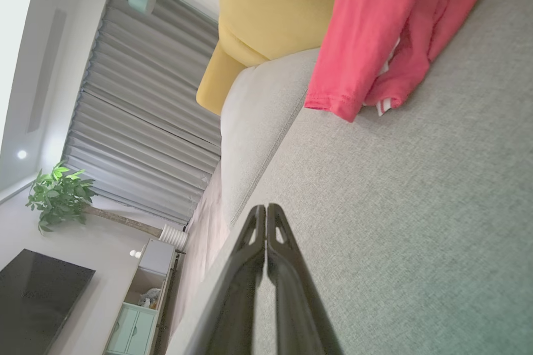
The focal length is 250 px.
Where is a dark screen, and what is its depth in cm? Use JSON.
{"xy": [15, 300], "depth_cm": 202.0}
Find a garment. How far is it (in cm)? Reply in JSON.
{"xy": [369, 46], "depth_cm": 18.7}
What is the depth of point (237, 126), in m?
1.03
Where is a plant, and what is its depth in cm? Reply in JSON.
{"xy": [58, 193], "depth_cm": 291.4}
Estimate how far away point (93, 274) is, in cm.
264.3
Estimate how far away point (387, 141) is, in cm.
19.2
